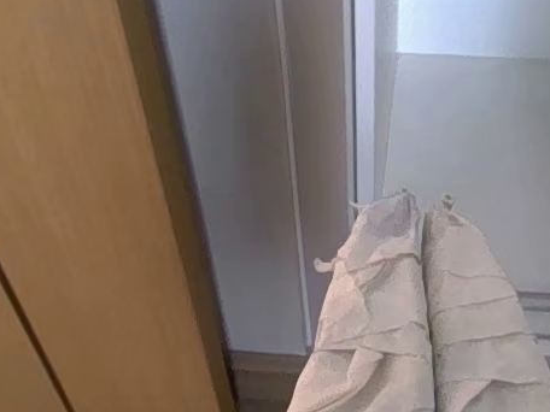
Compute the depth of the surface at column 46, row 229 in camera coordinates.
Maybe 23.7 inches.
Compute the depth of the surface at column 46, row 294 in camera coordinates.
Maybe 25.9 inches.
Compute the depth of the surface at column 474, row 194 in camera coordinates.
Maybe 39.8 inches.
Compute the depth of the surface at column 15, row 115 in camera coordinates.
Maybe 20.9 inches.
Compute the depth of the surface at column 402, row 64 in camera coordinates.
Maybe 48.2 inches.
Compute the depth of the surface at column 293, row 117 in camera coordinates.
Maybe 25.6 inches.
